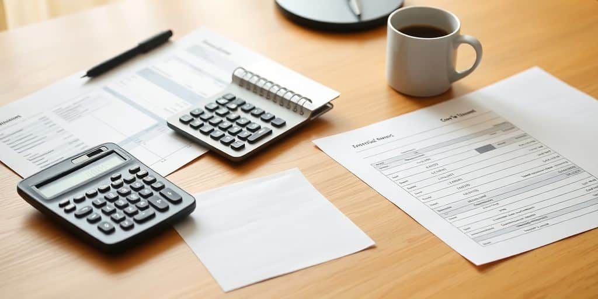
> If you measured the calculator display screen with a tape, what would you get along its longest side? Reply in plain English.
It comes to about 76 mm.
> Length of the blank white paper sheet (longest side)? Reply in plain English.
It's about 150 mm long.
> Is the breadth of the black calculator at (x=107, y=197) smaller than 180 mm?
yes
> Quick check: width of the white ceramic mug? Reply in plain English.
Around 87 mm, I'd say.
